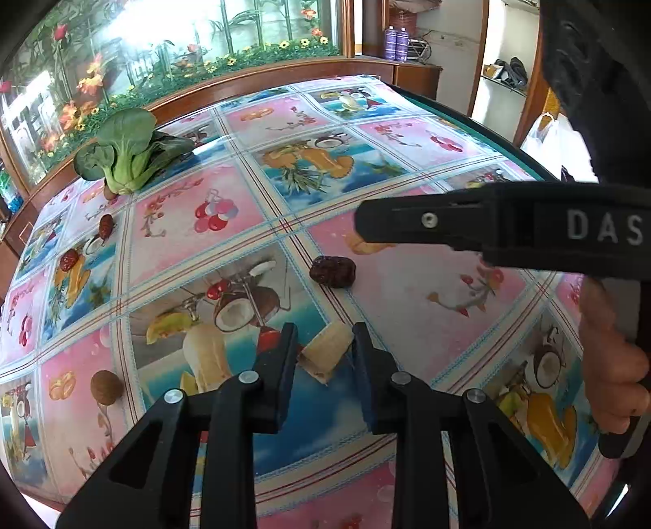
distance from camera to the point at (457,321) = 130mm.
distance from camera to the point at (498,124) = 849mm.
distance from camera to the point at (505,393) = 101mm.
distance from camera to the point at (203,190) = 214mm.
distance from camera to the point at (185,206) = 201mm.
distance from camera to the point at (450,187) = 206mm.
Euclidean the point at (450,187)–the point at (185,206) = 247mm.
